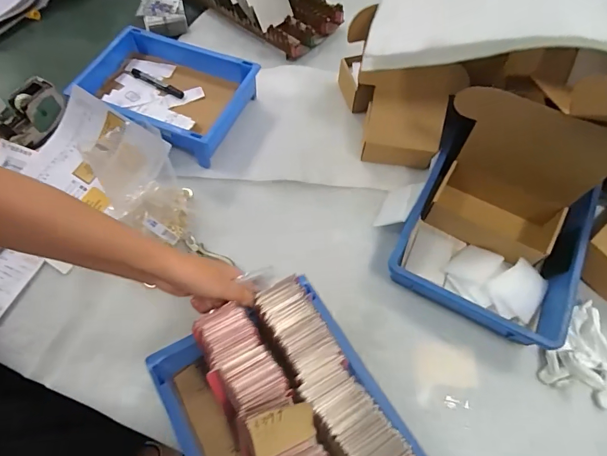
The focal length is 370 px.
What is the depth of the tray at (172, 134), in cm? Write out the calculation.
Edge pixels: (109, 45), (236, 119)
Actual span ≈ 29.3 cm
Apparent span = √((236 - 109)² + (119 - 45)²) = 147 px
Distance from the camera = focal length · actual span / apparent span = 370 · 29.3 / 147 = 73.7 cm
